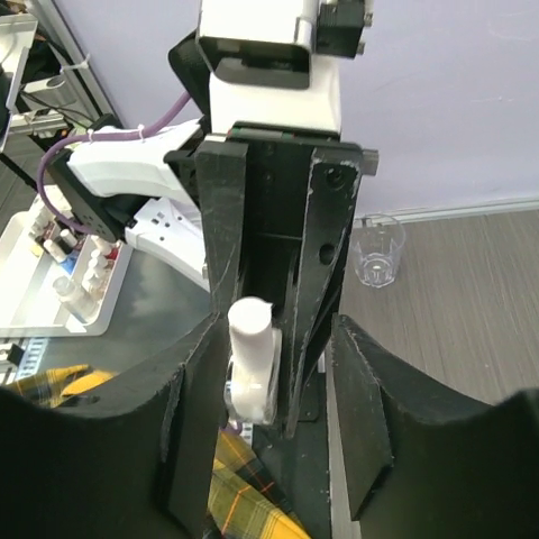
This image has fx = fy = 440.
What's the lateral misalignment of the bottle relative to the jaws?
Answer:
10 millimeters to the left
